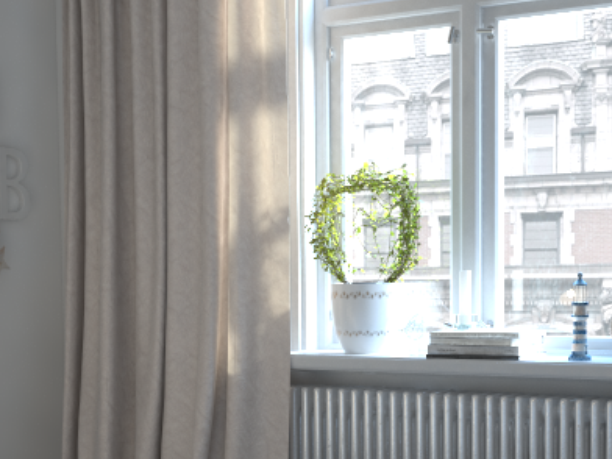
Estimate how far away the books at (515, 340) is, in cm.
389.7
